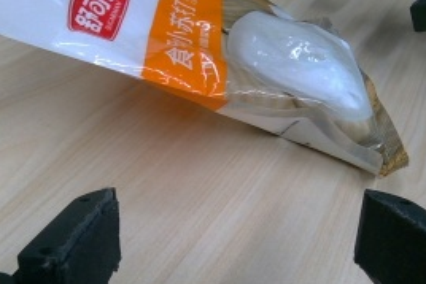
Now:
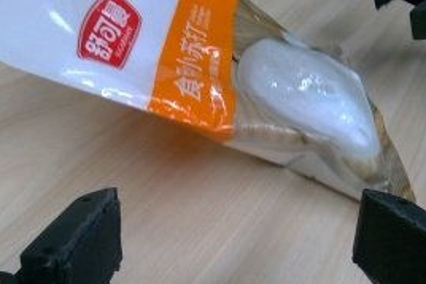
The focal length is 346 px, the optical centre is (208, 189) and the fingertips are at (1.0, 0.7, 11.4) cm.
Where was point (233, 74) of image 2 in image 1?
[223, 45]
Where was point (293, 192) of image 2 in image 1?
[288, 159]
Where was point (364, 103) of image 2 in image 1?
[355, 70]
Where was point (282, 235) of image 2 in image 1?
[279, 200]
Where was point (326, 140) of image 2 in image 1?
[318, 103]
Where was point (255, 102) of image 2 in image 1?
[246, 70]
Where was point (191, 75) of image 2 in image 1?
[182, 46]
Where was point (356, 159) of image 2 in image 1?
[348, 121]
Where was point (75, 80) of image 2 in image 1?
[67, 50]
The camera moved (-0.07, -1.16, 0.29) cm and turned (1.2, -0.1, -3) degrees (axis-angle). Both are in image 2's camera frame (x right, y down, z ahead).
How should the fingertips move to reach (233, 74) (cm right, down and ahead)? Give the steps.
In image 1: (223, 45)
Lens distortion: small
With the camera's turn undone = (223, 45) rotated by (-1.2, 0.1, 3) degrees = (231, 54)
Shift in y = 54 − 74 = -20 px
Pixels from centre = 54 − 189 = -135 px
Depth = (focal length × move down − pixels from centre × move ahead) ÷ shift = (346 × (-1.16) − (-135) × 0.29) ÷ (-20) = (-401.36 − (-39.15)) ÷ (-20) = -362.21 ÷ (-20) = 18.1 cm
Right of the camera = (x − centre x) × depth ÷ focal length = (233 − 208) × 18.1 ÷ 346 = 1.3 cm
Down from the camera = (y − centre y) × depth ÷ focal length = (74 − 189) × 18.1 ÷ 346 = -6.0 cm
Offset = (right, down, depth) − fingertips = (1.3, -6.0, 18.1) − (1.0, 0.7, 11.4) = (0.3, -6.7, 6.7) cm
If I closed now, would that point be between the fingertips? no
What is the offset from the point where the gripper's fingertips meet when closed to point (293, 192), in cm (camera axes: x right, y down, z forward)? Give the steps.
In image 1: (288, 159)
Lens distortion: small
With the camera's turn undone = (288, 159) rotated by (-1.2, 0.1, 3) degrees = (290, 171)
Shift in y = 171 − 192 = -21 px
Pixels from centre = 171 − 189 = -18 px
Depth = (focal length × move down − pixels from centre × move ahead) ÷ shift = (346 × (-1.16) − (-18) × 0.29) ÷ (-21) = (-401.36 − (-5.22)) ÷ (-21) = -396.14 ÷ (-21) = 18.9 cm
Right of the camera = (x − centre x) × depth ÷ focal length = (293 − 208) × 18.9 ÷ 346 = 4.6 cm
Down from the camera = (y − centre y) × depth ÷ focal length = (192 − 189) × 18.9 ÷ 346 = 0.2 cm
Offset = (right, down, depth) − fingertips = (4.6, 0.2, 18.9) − (1.0, 0.7, 11.4) = (3.6, -0.5, 7.5) cm
If I closed now, would that point be between the fingertips? no
